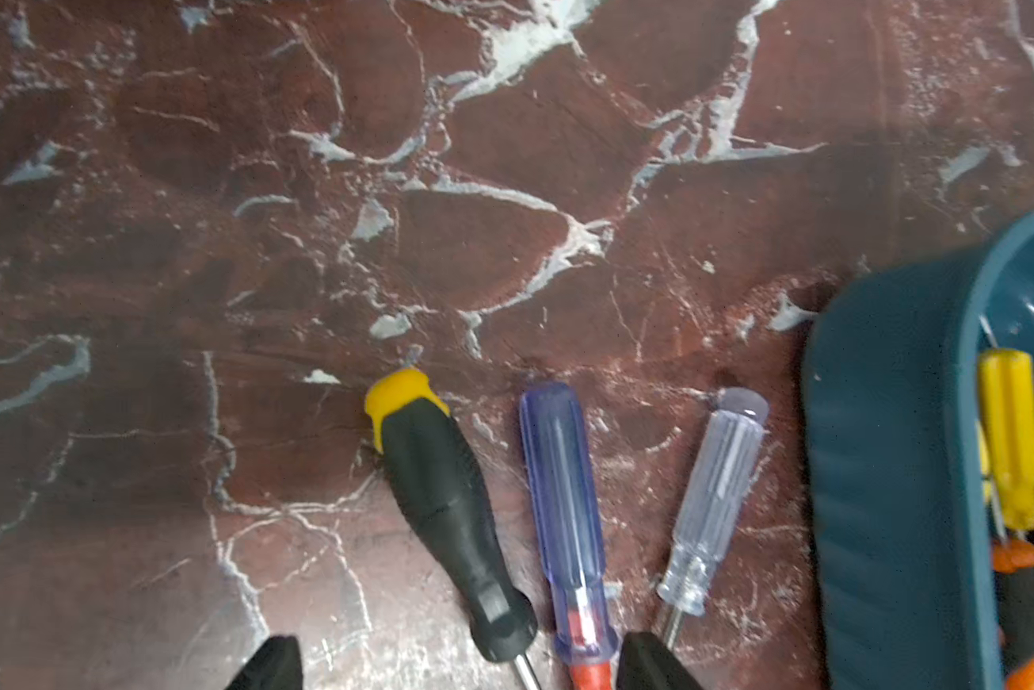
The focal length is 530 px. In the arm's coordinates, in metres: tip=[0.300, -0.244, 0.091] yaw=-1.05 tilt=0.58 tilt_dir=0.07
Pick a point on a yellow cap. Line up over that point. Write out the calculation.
Yellow cap: pixel (405, 387)
Spot straight below the gripper: (393, 535)
Error right in the picture ≈ 0.000 m
Error up in the picture ≈ 0.044 m
Picture right, in the arm's axes = (cos(yaw), sin(yaw)) = (cos(-1.05), sin(-1.05)) = (0.498, -0.867)
Picture up, in the arm's axes = (-sin(yaw), cos(yaw)) = (0.867, 0.498)
Move = error right × picture right + error up × picture up = 0.000 × (0.498, -0.867) + 0.044 × (0.867, 0.498) = (0.038, 0.022) m
Goal = tip + move = (0.300, -0.244) + (0.038, 0.022) = (0.338, -0.222) m
Distance to move = √(0.038² + 0.022²) = 0.044 m
Lined up before moving (within 0.02 m)? 0.044 ≥ 0.02, so no
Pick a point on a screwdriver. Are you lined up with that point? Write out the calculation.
Screwdriver: pixel (431, 466)
Spot straight below the gripper: (393, 535)
Error right in the picture ≈ 0.007 m
Error up in the picture ≈ 0.024 m
Picture right, in the arm's axes = (cos(yaw), sin(yaw)) = (cos(-1.05), sin(-1.05)) = (0.498, -0.867)
Picture up, in the arm's axes = (-sin(yaw), cos(yaw)) = (0.867, 0.498)
Move = error right × picture right + error up × picture up = 0.007 × (0.498, -0.867) + 0.024 × (0.867, 0.498) = (0.024, 0.006) m
Goal = tip + move = (0.300, -0.244) + (0.024, 0.006) = (0.324, -0.238) m
Distance to move = √(0.024² + 0.006²) = 0.025 m
Lined up (within 0.02 m)? 0.025 ≥ 0.02, so no
